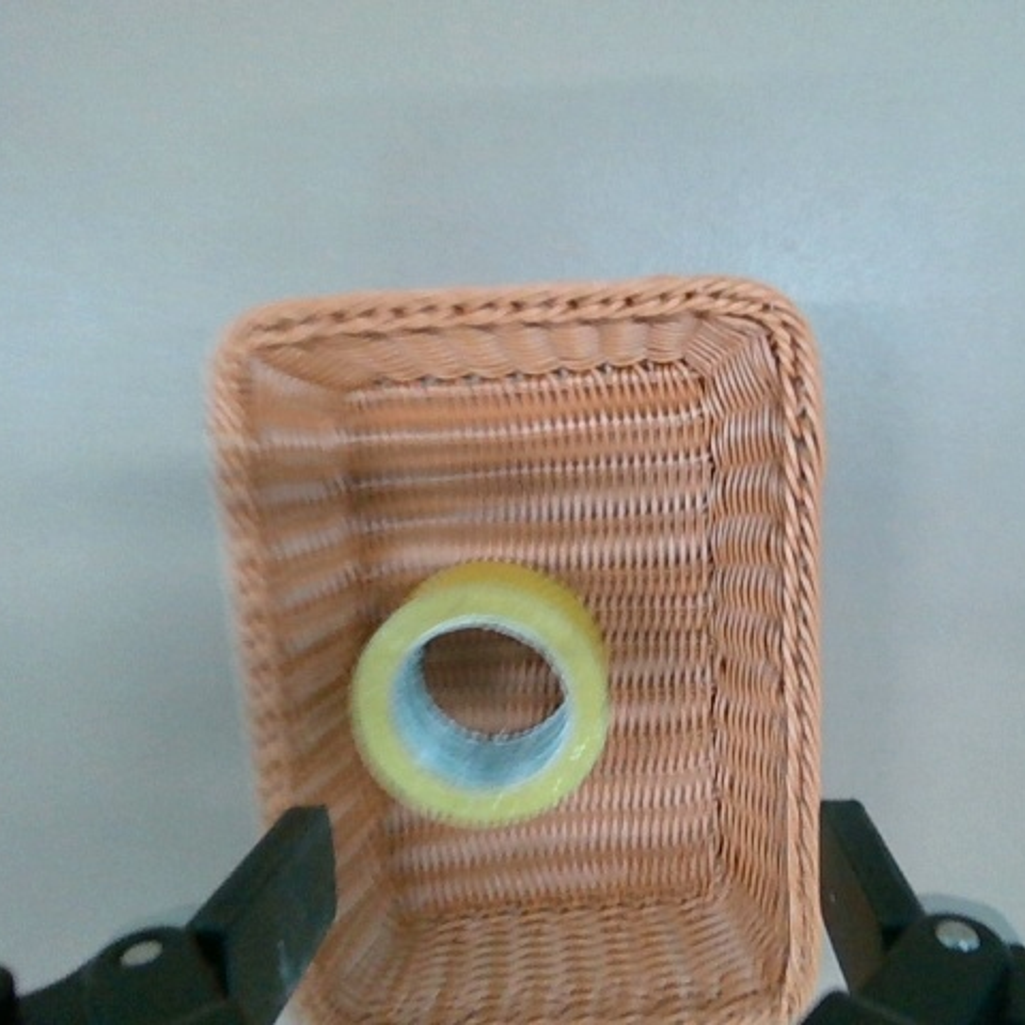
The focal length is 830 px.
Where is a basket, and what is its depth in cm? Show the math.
Pixel: (613, 438)
Edge pixels: (242, 655), (816, 649)
Apparent size = sqrt((816 - 242)^2 + (655 - 649)^2) = 574 px
Actual size: about 24.1 cm
Depth = focal length * actual size / apparent size = 830 * 24.1 / 574 = 34.8 cm
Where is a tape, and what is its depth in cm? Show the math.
Pixel: (458, 774)
Edge pixels: (469, 565), (489, 824)
Apparent size = sqrt((489 - 469)^2 + (824 - 565)^2) = 260 px
Actual size: about 11.6 cm
Depth = focal length * actual size / apparent size = 830 * 11.6 / 260 = 37.0 cm
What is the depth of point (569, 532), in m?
0.39
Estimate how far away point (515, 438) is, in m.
0.38
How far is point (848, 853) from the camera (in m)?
0.13
